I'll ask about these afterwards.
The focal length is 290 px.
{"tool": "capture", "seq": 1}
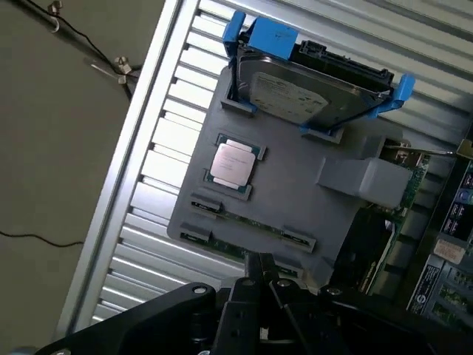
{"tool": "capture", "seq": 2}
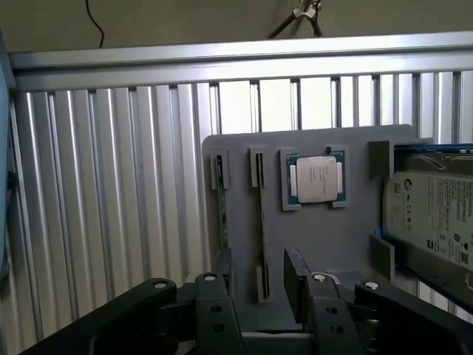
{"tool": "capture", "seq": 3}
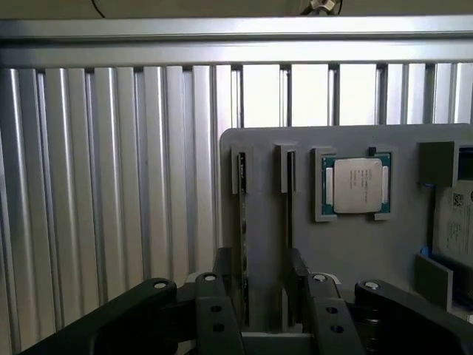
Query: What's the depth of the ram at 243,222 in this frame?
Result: 0.23 metres or so.
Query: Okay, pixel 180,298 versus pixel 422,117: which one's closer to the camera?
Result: That would be pixel 180,298.
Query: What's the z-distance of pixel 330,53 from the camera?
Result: About 0.24 metres from the camera.
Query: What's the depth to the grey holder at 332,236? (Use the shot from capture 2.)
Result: About 0.29 metres from the camera.
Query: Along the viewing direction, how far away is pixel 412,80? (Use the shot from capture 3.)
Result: Its depth is about 0.24 metres.
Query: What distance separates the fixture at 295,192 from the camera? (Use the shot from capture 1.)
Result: Its depth is about 0.33 metres.
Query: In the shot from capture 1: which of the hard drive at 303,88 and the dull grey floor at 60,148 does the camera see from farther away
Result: The dull grey floor sits farther back.
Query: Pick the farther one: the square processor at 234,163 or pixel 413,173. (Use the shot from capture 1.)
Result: The square processor at 234,163 is deeper.
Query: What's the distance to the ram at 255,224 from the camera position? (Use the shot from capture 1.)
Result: It's roughly 0.33 metres from the lens.
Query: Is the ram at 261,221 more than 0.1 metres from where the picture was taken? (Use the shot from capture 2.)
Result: Yes
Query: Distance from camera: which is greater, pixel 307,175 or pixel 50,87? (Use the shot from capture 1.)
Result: The more distant is pixel 50,87.
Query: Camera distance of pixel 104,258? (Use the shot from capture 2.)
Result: About 0.30 metres.
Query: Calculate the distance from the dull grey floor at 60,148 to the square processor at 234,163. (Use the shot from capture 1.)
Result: Close to 1.14 metres.
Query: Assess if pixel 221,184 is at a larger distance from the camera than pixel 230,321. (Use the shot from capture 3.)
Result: Yes
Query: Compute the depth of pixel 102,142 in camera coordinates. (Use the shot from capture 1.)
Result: That's 1.18 metres.
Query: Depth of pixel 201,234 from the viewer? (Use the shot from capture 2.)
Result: Looks like 0.30 metres.
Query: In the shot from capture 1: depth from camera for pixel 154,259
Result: Roughly 0.35 metres.
